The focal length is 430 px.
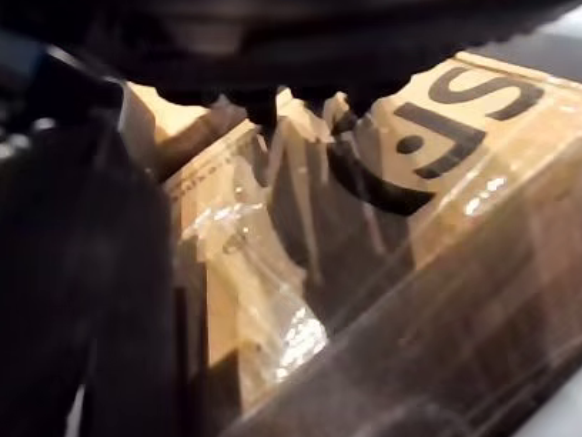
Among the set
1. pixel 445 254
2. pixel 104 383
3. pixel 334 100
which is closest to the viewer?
pixel 104 383

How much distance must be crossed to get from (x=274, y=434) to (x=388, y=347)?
1.29 inches

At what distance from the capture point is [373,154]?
0.407ft

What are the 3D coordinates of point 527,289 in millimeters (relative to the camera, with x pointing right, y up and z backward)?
(60, -18, -118)

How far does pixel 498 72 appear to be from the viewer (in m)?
0.130

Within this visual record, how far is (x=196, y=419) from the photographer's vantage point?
3.96 inches

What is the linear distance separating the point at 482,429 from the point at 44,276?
0.394 ft

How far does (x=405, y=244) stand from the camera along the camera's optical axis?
0.109 meters

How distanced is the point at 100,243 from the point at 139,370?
23mm

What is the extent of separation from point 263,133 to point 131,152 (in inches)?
2.90

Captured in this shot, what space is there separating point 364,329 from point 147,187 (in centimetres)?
6.0

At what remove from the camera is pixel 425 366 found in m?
0.113

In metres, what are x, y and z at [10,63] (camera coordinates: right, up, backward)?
(-0.035, 0.019, -0.049)

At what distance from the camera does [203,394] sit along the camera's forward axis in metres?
0.103

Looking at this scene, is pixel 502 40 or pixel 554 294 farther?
pixel 554 294

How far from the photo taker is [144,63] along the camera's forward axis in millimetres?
58

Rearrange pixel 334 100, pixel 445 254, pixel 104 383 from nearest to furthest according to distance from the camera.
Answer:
pixel 104 383 → pixel 445 254 → pixel 334 100

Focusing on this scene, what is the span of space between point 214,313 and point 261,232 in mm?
26

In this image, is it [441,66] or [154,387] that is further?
[441,66]

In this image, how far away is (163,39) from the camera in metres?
0.054

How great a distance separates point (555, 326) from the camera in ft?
0.413

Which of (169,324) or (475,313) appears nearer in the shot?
(169,324)

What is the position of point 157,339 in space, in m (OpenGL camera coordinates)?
(-0.022, -0.020, -0.072)
